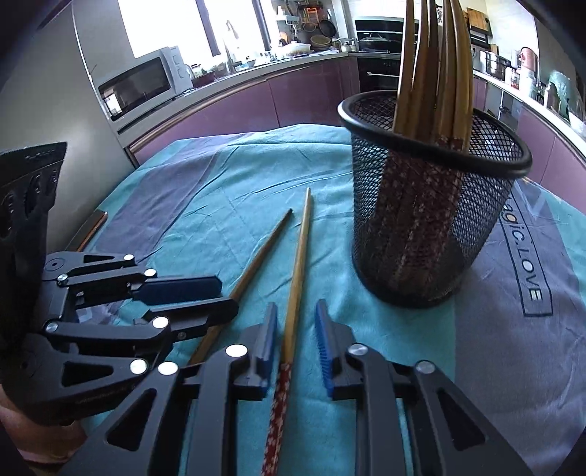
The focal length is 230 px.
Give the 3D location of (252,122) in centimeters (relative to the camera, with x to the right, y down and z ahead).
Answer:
(-18.7, -58.1, 86.4)

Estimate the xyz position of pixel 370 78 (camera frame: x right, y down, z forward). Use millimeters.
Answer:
(749, -1747, 1638)

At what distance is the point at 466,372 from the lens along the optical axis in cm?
8.6

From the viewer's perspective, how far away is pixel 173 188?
26.4cm

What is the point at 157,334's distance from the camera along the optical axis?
0.076 meters

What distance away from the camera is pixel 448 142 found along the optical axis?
0.275ft

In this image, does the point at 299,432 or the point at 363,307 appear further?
the point at 363,307

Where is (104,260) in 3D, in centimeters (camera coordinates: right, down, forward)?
(-12.0, 0.4, 10.6)

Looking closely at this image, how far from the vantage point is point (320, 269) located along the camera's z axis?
150 mm

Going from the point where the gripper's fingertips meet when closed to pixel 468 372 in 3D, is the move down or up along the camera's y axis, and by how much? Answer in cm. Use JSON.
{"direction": "down", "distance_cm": 3.0}

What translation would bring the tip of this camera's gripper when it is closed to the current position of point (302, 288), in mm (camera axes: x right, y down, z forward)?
(4, -14, 15)

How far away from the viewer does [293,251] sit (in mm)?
164

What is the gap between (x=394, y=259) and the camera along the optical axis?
0.101 metres

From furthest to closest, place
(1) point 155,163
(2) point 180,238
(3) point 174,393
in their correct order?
(1) point 155,163 → (2) point 180,238 → (3) point 174,393

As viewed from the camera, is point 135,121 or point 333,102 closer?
point 135,121

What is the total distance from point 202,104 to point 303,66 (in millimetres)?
870

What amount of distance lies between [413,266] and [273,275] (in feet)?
0.300

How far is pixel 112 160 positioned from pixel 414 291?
0.598 metres

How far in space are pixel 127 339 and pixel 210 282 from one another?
6.5cm

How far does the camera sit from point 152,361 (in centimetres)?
7.2

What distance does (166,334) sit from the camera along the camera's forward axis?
0.080 metres

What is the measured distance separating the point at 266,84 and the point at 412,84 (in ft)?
3.454

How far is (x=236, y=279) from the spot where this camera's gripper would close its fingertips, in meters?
0.055

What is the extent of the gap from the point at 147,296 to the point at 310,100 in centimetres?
157.4

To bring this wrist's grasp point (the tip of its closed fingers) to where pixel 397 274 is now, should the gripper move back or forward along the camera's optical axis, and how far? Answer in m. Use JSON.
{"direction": "back", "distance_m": 0.022}

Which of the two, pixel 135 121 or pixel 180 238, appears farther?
pixel 135 121

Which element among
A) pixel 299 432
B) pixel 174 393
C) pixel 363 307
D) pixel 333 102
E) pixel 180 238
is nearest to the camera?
pixel 174 393
